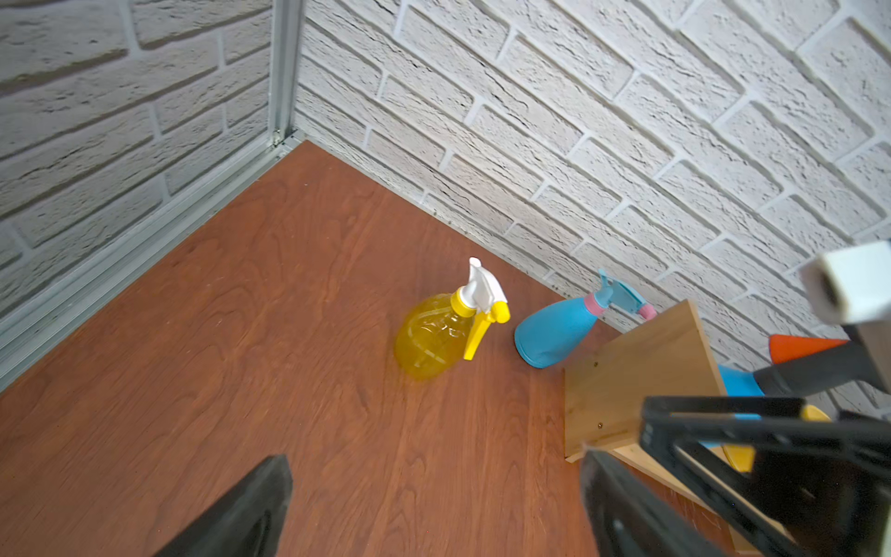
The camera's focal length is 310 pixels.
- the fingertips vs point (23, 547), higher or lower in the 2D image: higher
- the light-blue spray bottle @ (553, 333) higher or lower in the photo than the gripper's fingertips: higher
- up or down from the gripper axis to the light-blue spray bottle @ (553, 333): down
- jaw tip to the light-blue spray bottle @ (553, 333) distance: 42.2 cm
